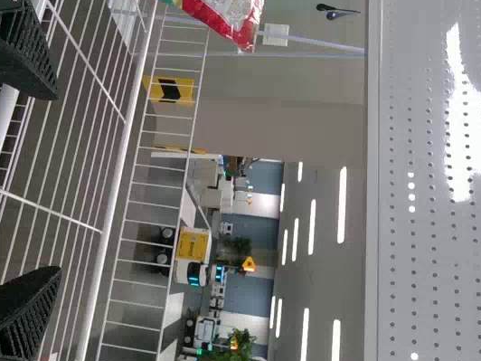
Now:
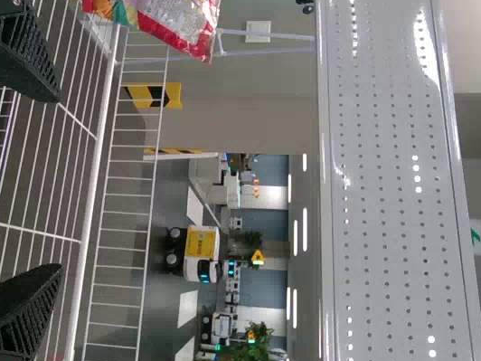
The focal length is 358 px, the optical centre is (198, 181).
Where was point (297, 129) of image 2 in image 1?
[306, 137]
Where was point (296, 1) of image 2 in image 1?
[316, 7]
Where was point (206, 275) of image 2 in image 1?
[196, 278]
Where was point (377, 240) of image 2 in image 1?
[426, 254]
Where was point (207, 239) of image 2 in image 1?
[199, 241]
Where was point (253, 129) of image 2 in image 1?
[261, 134]
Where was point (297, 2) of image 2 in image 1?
[317, 8]
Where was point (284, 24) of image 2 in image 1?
[301, 29]
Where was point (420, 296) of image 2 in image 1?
[472, 318]
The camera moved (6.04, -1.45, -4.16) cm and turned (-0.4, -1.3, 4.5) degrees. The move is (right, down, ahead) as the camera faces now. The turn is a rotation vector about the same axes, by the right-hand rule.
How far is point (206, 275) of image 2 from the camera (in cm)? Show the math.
Match in image 1: (196, 278)
Lens distortion: small
Without the rotation = (196, 278) rotated by (0.4, 1.3, -4.5) degrees = (212, 275)
Disparity in x = 212 - 206 = 6 px, too small to triangulate
Depth by eye ~ 463.6 cm
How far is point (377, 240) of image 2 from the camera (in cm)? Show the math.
Match in image 1: (426, 254)
Lens distortion: small
Without the rotation = (426, 254) rotated by (0.4, 1.3, -4.5) degrees = (442, 234)
Disparity in x = 442 - 377 = 65 px
Pixels from centre = 442 - 198 = 244 px
Depth = (focal length * move right - pixels from centre * move ahead) / disparity = (358 * 6.04 - 244 * (-4.16)) / 65 = (2162.32 - (-1015.04)) / 65 = 3177.36 / 65 = 48.9 cm
